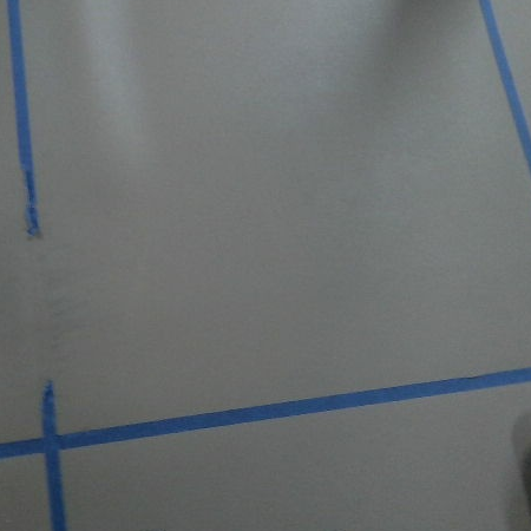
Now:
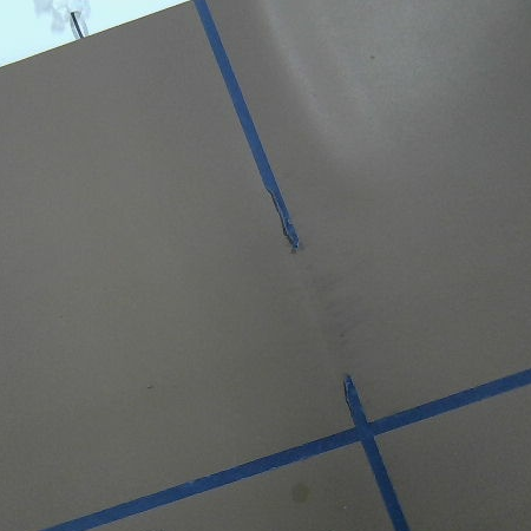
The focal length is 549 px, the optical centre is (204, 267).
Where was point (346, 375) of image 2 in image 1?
[48, 380]
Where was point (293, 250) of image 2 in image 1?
[29, 237]
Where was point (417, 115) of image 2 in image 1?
[197, 122]
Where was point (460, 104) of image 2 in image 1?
[244, 121]
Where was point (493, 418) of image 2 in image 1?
[186, 451]
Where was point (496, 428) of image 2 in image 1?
[185, 462]
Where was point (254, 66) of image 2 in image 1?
[44, 32]
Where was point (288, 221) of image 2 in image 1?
[34, 205]
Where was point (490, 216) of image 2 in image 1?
[240, 242]
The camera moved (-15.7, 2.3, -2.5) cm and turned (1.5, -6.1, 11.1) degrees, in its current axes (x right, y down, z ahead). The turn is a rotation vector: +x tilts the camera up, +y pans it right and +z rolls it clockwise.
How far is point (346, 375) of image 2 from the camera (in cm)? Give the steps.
Same point in image 1: (48, 380)
Lens distortion: small
Corrected for the turn = (48, 380) rotated by (-1.5, 6.1, -11.1) degrees = (134, 414)
Parallax in x = 134 − 346 = -212 px
Pixels from centre = 134 − 204 = -70 px
Depth = (focal length × move right − pixels from centre × move ahead) / parallax = (549 × (-15.7) − (-70) × (-2.5)) / (-212) = (-8619.3 − 175) / (-212) = -8794.3 / (-212) = 41.5 cm
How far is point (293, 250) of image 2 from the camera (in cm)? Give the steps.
Same point in image 1: (29, 237)
Lens distortion: small
Corrected for the turn = (29, 237) rotated by (-1.5, 6.1, -11.1) degrees = (90, 280)
Parallax in x = 90 − 293 = -203 px
Pixels from centre = 90 − 204 = -114 px
Depth = (focal length × move right − pixels from centre × move ahead) / parallax = (549 × (-15.7) − (-114) × (-2.5)) / (-203) = (-8619.3 − 285) / (-203) = -8904.3 / (-203) = 43.9 cm
